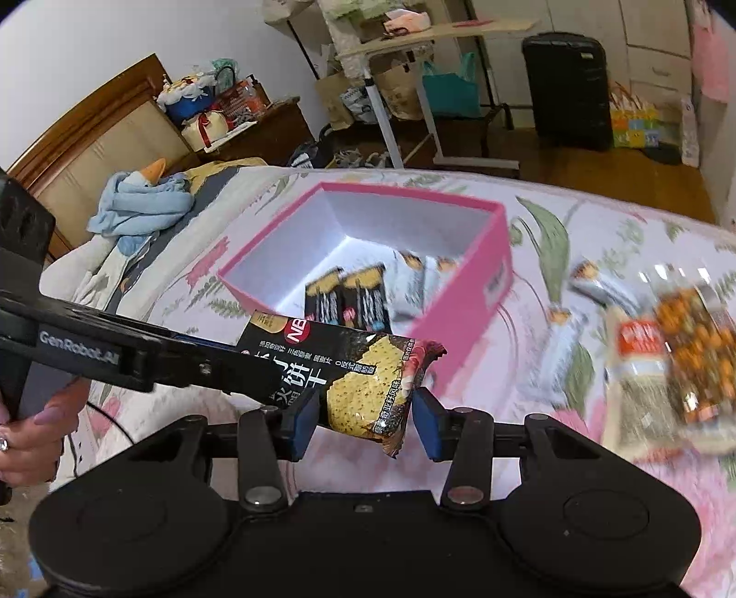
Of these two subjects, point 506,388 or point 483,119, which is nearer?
point 506,388

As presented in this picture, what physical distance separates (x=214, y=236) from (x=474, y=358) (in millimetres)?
675

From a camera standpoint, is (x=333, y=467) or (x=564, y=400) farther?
(x=333, y=467)

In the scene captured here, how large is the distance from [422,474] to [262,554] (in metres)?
0.260

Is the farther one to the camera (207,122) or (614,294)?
(207,122)

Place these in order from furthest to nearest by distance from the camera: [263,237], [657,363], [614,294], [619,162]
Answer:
[619,162], [263,237], [614,294], [657,363]

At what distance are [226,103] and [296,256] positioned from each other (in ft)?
3.914

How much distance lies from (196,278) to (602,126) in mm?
1603

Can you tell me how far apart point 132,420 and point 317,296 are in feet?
1.248

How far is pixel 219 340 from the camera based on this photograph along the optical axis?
19.35 inches

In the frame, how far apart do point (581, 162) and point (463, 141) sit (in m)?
0.541

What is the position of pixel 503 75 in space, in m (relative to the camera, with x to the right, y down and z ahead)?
(0.650, -1.138, 1.208)

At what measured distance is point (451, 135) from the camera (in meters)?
1.349

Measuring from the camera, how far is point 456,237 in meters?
0.373

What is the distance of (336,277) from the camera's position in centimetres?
45.6

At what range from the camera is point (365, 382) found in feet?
0.492

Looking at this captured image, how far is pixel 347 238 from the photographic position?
1.746 feet

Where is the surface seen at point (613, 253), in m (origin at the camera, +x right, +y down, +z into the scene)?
(0.303, -0.079, 0.332)

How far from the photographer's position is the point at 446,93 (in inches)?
47.95

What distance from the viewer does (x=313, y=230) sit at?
49.6cm

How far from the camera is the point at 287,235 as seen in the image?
46.7 centimetres

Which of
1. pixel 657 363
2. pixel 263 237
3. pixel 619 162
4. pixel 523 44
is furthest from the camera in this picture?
pixel 619 162

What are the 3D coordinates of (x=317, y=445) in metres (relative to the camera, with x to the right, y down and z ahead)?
(-0.048, 0.128, 0.328)
